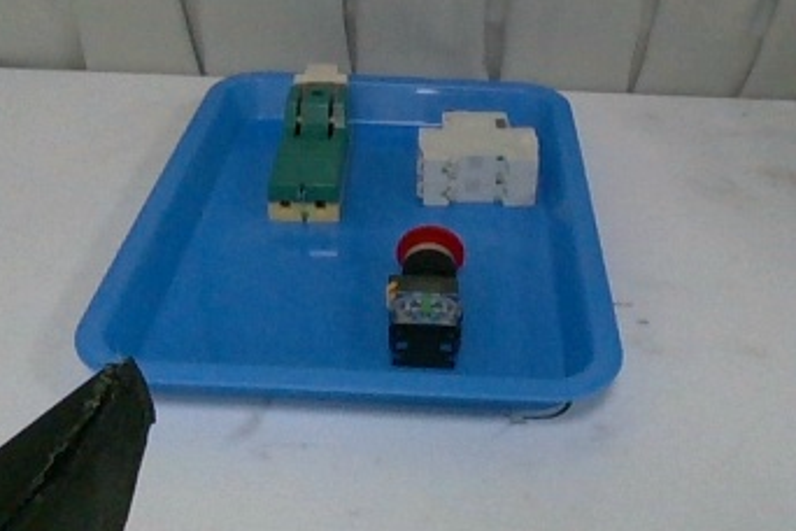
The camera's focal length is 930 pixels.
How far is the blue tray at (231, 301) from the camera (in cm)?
51.7
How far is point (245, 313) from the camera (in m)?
0.510
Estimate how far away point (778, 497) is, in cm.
41.2
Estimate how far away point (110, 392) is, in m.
0.091
